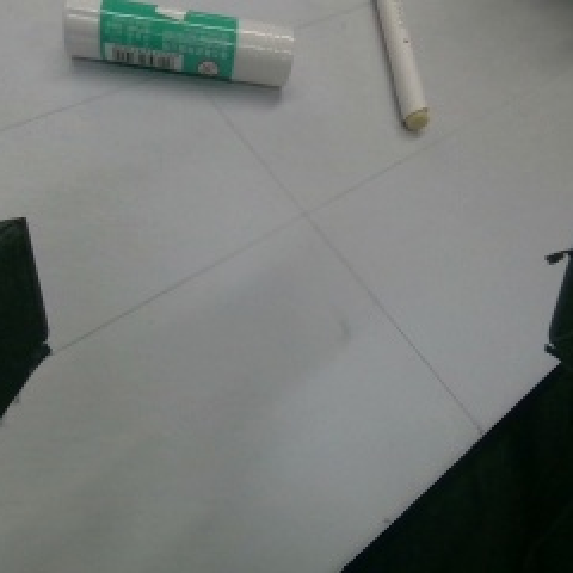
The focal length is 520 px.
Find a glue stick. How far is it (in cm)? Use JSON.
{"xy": [180, 41], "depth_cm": 21.4}
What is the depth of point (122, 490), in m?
0.151
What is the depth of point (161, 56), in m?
0.217
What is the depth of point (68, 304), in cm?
17.3
